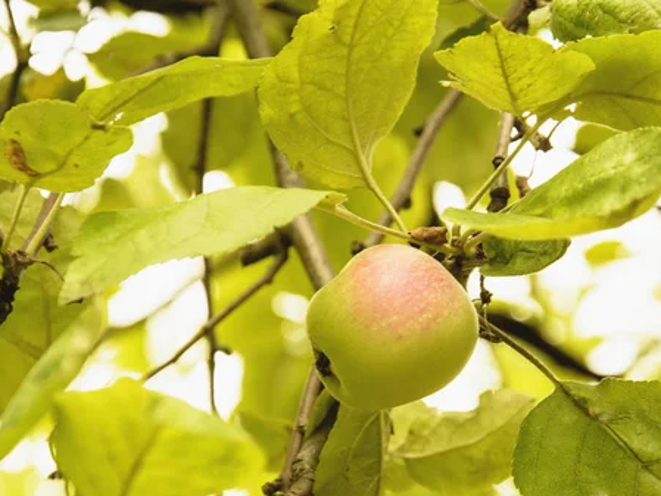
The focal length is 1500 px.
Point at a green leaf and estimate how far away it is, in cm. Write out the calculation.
Position in the image: (177, 233)
Edges: (68, 268), (339, 195)
Size in the image = sqrt((339 - 68)^2 + (268 - 195)^2) = 281 px
Real size: about 9.4 cm
Distance from the camera = focal length * real size / size in the image = 1500 * 9.4 / 281 = 50.2 cm
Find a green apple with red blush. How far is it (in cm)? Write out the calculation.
Position in the image: (390, 328)
Edges: (318, 371), (462, 287)
Size in the image = sqrt((462 - 318)^2 + (371 - 287)^2) = 167 px
Real size: about 6.0 cm
Distance from the camera = focal length * real size / size in the image = 1500 * 6.0 / 167 = 53.9 cm
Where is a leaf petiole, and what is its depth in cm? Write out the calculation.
Position in the image: (504, 164)
Edges: (467, 209), (543, 118)
Size in the image = sqrt((543 - 467)^2 + (209 - 118)^2) = 119 px
Real size: about 4.7 cm
Distance from the camera = focal length * real size / size in the image = 1500 * 4.7 / 119 = 59.2 cm
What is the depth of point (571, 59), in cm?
55.2
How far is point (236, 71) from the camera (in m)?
0.583
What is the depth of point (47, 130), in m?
0.543
